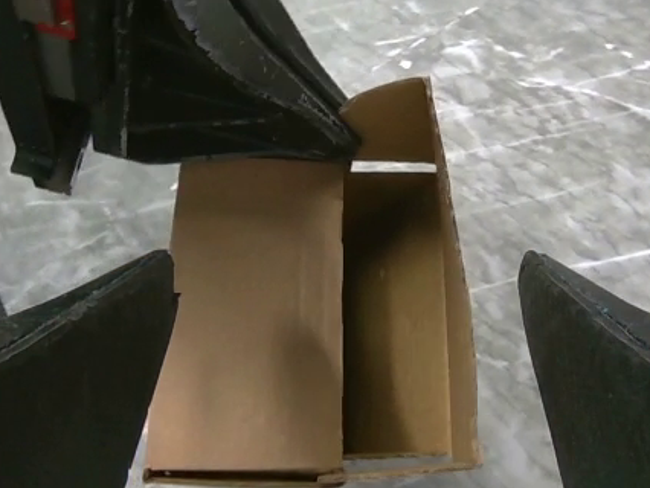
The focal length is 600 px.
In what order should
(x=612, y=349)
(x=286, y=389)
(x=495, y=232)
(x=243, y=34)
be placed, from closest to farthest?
(x=612, y=349) → (x=243, y=34) → (x=286, y=389) → (x=495, y=232)

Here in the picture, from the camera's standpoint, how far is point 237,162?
8.51 inches

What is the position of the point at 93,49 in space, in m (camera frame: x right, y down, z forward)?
(-0.048, -0.040, 0.124)

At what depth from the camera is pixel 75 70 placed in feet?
0.436

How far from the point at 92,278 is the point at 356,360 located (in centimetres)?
16.4

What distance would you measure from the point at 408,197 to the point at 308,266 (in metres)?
0.055

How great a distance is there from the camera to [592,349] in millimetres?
100

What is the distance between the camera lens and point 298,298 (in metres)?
0.204

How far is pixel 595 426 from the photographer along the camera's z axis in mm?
100

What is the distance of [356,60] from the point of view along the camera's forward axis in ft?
1.149

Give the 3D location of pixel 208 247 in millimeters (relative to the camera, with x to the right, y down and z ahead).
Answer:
(-39, 1, 208)

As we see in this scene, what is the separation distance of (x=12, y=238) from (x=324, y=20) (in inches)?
8.55

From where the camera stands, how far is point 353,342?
9.27 inches

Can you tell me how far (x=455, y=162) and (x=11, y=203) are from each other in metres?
0.247

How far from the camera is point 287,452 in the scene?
0.185 m

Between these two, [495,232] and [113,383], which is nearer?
[113,383]

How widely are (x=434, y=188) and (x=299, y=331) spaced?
0.246 feet

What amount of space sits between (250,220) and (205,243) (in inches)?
0.68

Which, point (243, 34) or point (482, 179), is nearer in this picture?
point (243, 34)

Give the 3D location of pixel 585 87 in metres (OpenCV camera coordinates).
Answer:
(0.149, -0.089, 0.328)

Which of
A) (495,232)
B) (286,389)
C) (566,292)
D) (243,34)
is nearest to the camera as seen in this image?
(566,292)

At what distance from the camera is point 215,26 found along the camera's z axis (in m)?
0.141
